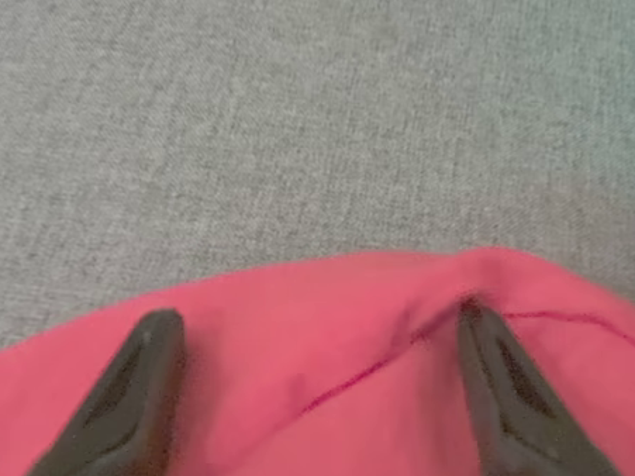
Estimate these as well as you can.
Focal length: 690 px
Compute the depth of the surface at (601,52) in camera coordinates.
Options: 326 mm | 188 mm
188 mm
distance from the surface at (601,52) to the surface at (79,135)?
Options: 285 mm | 589 mm | 67 mm | 138 mm
138 mm
Would you say the surface at (283,55) sits under 300 mm away from the camera?
Options: No | Yes
Yes
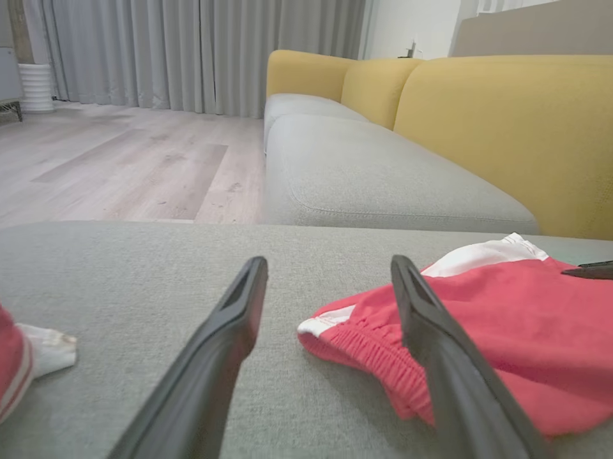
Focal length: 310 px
Compute the depth of the surface at (405,50) in camera coordinates.
Options: 2172 mm | 4558 mm
2172 mm
distance from the surface at (327,60) to the surface at (339,15)?
Options: 9211 mm | 2104 mm | 1005 mm | 4402 mm
1005 mm
Would you say the surface at (307,373) sits under 80 mm away from the camera?
Options: Yes | No
No
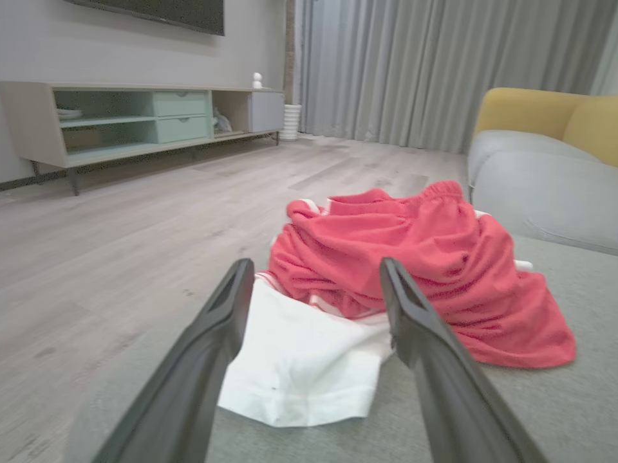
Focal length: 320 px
Compute the depth of the surface at (58,383) in camera coordinates.
Options: 614 mm | 286 mm
614 mm
distance from the surface at (58,383) to the surface at (132,209)?
Options: 976 mm | 465 mm
976 mm
Would you say the surface at (343,225) sits under 210 mm away from the camera?
Options: Yes | No
No
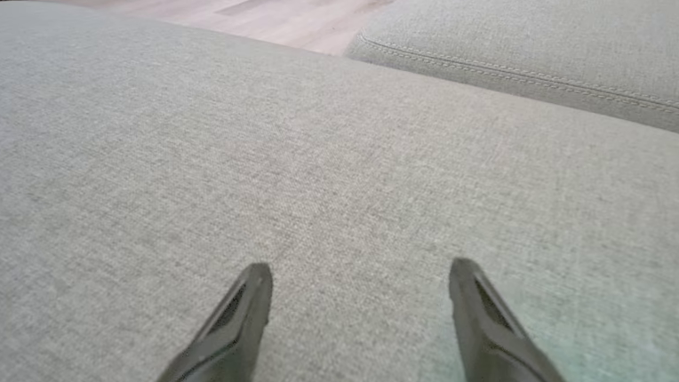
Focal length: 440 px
Compute the depth of the surface at (491,133) in camera coordinates.
Options: 197 mm | 97 mm | 48 mm
197 mm
distance from the surface at (650,146) to the surface at (491,133)?
Options: 78 mm | 20 mm | 49 mm | 31 mm
78 mm
Would you say the surface at (211,52) sits under 400 mm away from the camera?
Options: No | Yes
Yes
